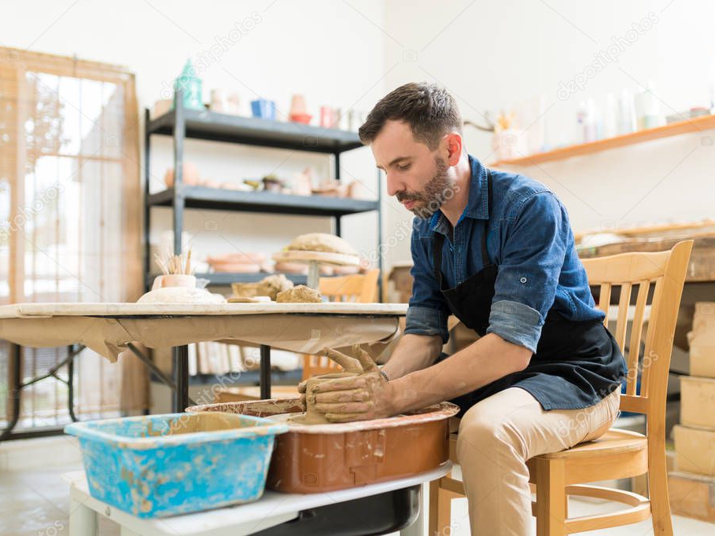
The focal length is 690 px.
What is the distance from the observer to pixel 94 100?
4357 mm

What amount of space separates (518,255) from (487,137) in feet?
11.2

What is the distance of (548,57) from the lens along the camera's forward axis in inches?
167

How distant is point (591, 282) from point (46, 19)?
150 inches

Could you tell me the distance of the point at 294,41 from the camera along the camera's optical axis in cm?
519

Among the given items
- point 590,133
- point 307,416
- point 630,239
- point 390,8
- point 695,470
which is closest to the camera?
point 307,416

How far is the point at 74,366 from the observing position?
4.28m

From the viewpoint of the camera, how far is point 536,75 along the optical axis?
4.32 metres

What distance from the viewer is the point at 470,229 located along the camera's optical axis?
1.58 meters

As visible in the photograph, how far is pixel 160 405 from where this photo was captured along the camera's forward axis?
4500 mm

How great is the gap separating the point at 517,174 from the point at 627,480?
1.82 m

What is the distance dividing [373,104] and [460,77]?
862 mm

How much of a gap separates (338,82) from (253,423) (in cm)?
466

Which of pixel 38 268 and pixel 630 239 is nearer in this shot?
pixel 630 239

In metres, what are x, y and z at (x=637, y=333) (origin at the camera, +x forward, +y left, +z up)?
(1.74, -0.71, -0.17)

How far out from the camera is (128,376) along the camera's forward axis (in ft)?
14.4

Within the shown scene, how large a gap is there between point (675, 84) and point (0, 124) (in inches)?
147

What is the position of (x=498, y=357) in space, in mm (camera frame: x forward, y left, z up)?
(1343, -275, -176)

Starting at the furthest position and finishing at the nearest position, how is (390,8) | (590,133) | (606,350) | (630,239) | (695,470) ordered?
1. (390,8)
2. (590,133)
3. (630,239)
4. (695,470)
5. (606,350)

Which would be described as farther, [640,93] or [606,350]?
[640,93]

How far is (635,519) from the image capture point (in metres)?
1.50

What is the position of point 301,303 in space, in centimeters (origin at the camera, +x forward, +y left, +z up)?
(196, 16, -10)

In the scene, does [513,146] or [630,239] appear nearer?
[630,239]
